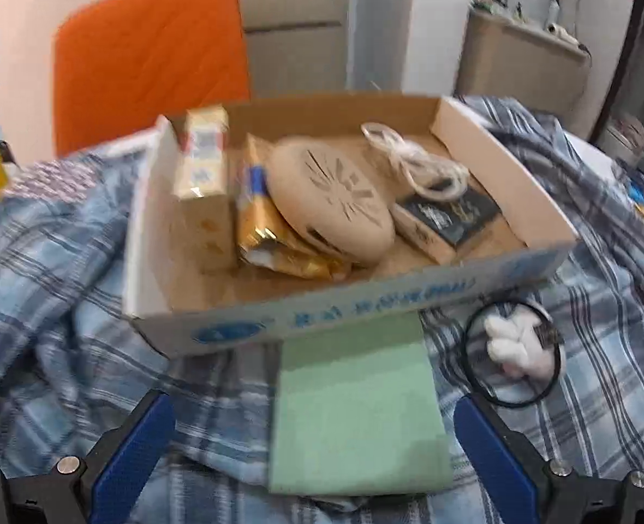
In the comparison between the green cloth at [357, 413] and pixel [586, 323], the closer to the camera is the green cloth at [357, 413].
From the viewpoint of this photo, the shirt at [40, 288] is 139 mm away.
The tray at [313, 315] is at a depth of 137 mm.
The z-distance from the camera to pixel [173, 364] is 146 mm.
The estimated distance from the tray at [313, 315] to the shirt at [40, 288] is 155 mm.
